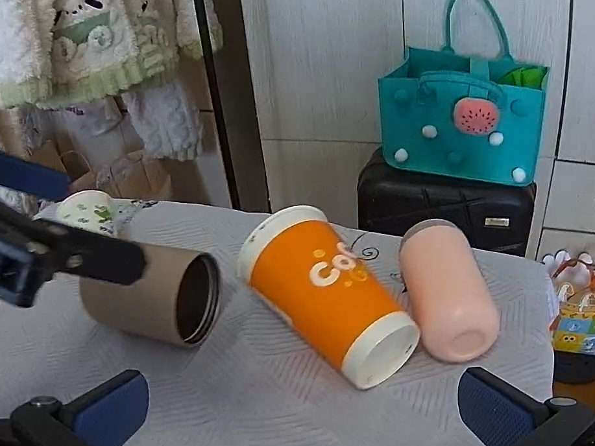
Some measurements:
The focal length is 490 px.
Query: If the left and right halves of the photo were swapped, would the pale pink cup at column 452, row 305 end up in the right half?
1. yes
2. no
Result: 2
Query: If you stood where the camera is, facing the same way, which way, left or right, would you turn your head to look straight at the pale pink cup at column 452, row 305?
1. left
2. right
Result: 2
